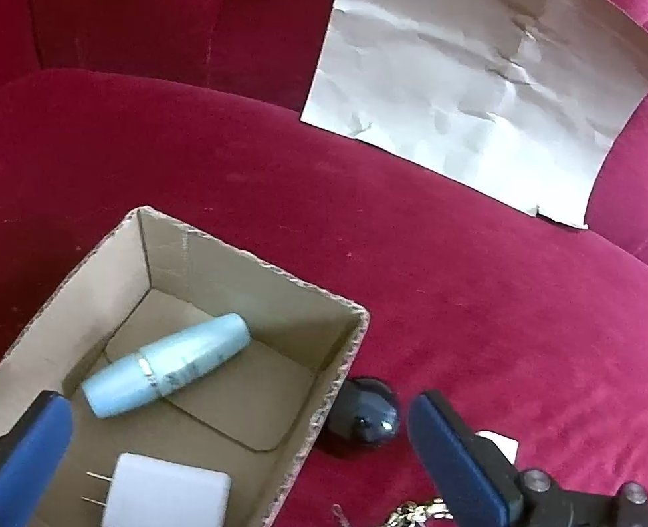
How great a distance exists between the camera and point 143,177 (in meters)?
0.288

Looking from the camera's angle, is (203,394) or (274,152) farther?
(274,152)

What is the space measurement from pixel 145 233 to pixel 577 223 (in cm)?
39.3

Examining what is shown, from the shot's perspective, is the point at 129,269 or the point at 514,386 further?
the point at 514,386

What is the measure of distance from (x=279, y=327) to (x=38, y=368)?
118 millimetres

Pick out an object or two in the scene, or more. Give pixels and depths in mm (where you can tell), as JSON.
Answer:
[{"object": "bottle", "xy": [171, 373], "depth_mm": 176}, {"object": "adapter", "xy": [171, 506], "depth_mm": 138}, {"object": "small white charger", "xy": [500, 443]}, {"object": "box", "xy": [251, 273], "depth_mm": 181}, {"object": "creased paper sheet", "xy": [484, 80], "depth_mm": 330}, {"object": "dark ball", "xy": [367, 416], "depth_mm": 177}]

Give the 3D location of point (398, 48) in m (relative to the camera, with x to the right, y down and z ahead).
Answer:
(0.074, -0.191, 0.329)

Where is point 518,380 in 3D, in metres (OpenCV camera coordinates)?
(0.134, 0.076, 0.247)

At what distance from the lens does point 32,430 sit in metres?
0.072

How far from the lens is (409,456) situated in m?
0.206

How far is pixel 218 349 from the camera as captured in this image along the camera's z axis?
0.630ft

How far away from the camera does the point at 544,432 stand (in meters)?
0.228

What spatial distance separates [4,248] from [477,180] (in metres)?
0.399

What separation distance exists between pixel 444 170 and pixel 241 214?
0.651ft

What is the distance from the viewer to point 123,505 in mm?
133

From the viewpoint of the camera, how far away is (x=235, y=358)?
212mm

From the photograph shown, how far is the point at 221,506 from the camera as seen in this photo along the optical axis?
144 mm

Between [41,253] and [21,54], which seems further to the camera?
[21,54]
